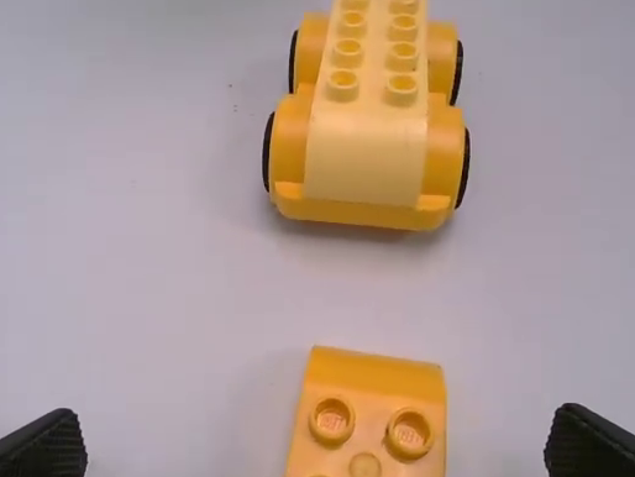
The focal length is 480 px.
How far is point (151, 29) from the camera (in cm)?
22.5
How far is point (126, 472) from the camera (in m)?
0.12
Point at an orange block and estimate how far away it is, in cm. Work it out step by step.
Location: (366, 468)
Edge pixels: (291, 448), (445, 453)
Apparent span = sqrt((445 - 291)^2 + (453 - 448)^2) = 154 px
Real span: about 3.1 cm
Depth = focal length * real span / apparent span = 480 * 3.1 / 154 = 9.7 cm
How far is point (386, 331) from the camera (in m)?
0.14
